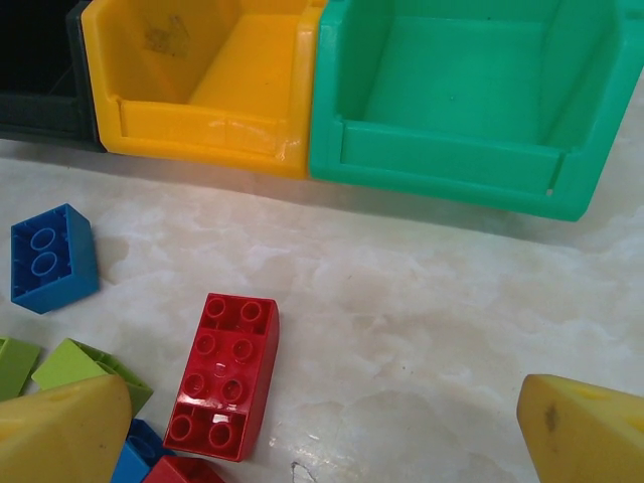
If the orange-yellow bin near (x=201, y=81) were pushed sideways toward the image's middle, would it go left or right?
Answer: right
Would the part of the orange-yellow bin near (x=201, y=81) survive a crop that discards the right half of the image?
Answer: yes
